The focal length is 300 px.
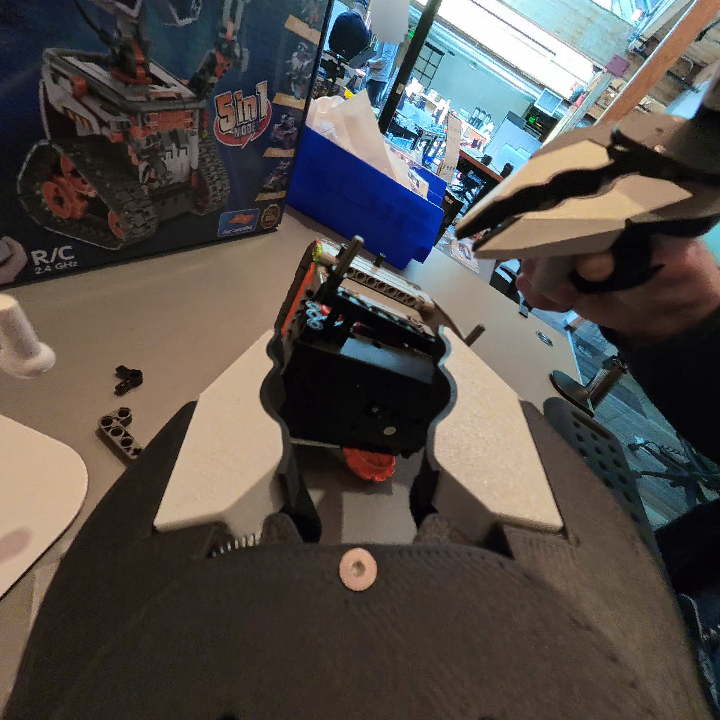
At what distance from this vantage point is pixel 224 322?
24.9 cm

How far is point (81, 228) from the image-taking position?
20.2 centimetres

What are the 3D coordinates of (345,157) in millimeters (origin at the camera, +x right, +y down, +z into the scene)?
(-19, -254, 380)

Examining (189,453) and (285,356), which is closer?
(189,453)

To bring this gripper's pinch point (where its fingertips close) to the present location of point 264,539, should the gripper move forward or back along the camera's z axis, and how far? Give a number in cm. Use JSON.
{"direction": "back", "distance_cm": 9.5}

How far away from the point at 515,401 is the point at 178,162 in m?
0.28

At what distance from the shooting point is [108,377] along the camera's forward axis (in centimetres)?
18.2

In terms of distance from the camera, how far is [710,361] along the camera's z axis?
0.22 meters

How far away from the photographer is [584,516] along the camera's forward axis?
0.06 m

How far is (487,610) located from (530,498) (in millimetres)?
27

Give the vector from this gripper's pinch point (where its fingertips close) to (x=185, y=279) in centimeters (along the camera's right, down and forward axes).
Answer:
(-15.0, -5.4, 10.9)

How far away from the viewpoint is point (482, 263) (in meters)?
1.91

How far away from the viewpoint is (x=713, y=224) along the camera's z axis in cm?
14.1

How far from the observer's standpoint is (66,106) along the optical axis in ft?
0.53

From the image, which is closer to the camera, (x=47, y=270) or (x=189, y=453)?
(x=189, y=453)

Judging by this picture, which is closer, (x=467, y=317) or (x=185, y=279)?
(x=185, y=279)

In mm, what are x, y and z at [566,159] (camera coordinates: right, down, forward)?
(113, -110, 165)

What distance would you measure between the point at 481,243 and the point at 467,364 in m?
0.07

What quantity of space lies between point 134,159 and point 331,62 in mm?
3089

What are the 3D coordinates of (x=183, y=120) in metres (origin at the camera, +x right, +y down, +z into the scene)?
(-0.124, -0.168, 0.212)

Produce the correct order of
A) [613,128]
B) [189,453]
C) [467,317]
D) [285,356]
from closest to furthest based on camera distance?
[189,453], [285,356], [613,128], [467,317]

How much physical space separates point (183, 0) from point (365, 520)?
0.33 meters

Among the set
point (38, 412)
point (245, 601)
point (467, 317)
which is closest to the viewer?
point (245, 601)

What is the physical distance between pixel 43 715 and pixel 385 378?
121 millimetres

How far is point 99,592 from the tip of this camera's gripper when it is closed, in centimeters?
12.3

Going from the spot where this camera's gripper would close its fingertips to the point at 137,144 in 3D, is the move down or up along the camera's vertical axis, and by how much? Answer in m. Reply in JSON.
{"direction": "up", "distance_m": 0.125}

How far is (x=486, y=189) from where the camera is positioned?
240.2 centimetres
